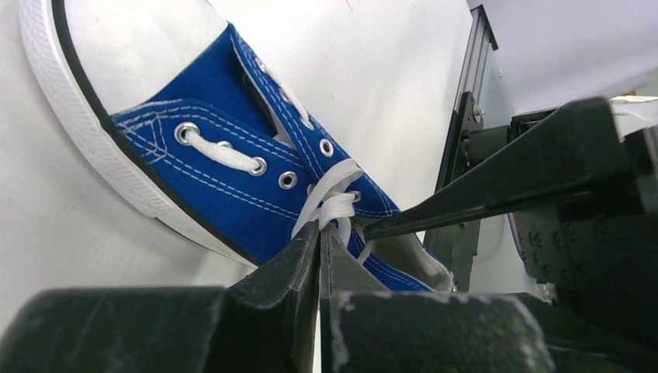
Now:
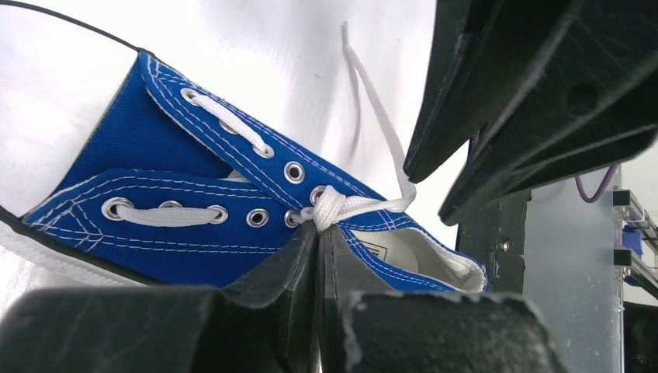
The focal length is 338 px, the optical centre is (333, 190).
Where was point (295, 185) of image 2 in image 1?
[325, 157]
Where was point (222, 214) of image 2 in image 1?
[261, 168]
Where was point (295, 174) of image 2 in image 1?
[326, 149]
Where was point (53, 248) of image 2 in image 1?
[124, 151]
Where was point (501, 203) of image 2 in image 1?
[454, 249]
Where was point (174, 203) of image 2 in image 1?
[229, 145]
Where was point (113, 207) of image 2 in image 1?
[184, 131]
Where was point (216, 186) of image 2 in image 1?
[265, 141]
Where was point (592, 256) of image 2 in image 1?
hidden
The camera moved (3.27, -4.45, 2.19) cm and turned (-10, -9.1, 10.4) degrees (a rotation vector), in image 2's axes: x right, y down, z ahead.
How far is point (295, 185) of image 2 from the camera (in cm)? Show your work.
In image 1: (325, 157)
Lens distortion: small
Without the rotation = (325, 157) rotated by (10, 9.1, -10.4) degrees = (368, 93)
Disparity in y = 93 − 185 = -92 px
Pixels from centre = 93 − 190 = -97 px
Depth = (focal length × move down − pixels from centre × move ahead) ÷ disparity = (338 × (-4.45) − (-97) × 2.19) ÷ (-92) = (-1504.1 − (-212.43)) ÷ (-92) = -1291.67 ÷ (-92) = 14.0 cm
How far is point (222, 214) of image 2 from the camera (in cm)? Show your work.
In image 1: (261, 168)
Lens distortion: small
Without the rotation = (261, 168) rotated by (10, 9.1, -10.4) degrees = (306, 118)
Disparity in y = 118 − 214 = -96 px
Pixels from centre = 118 − 190 = -72 px
Depth = (focal length × move down − pixels from centre × move ahead) ÷ disparity = (338 × (-4.45) − (-72) × 2.19) ÷ (-96) = (-1504.1 − (-157.68)) ÷ (-96) = -1346.42 ÷ (-96) = 14.0 cm
